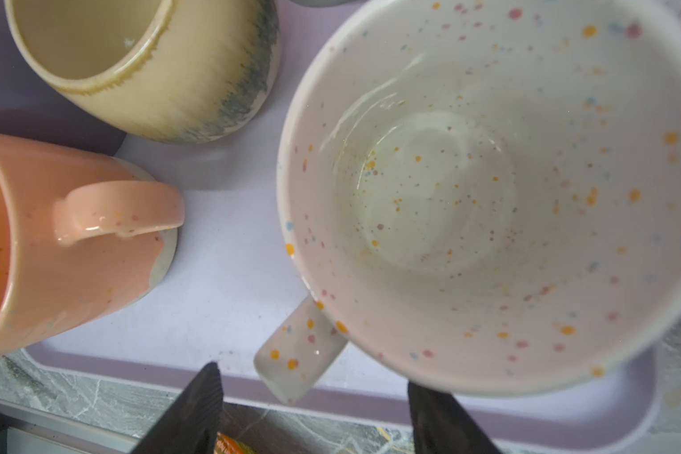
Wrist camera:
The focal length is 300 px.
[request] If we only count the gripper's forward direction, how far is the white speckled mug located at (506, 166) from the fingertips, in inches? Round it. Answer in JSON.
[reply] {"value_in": 2}
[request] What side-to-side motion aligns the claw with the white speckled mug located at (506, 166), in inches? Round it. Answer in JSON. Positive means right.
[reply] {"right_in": 3}
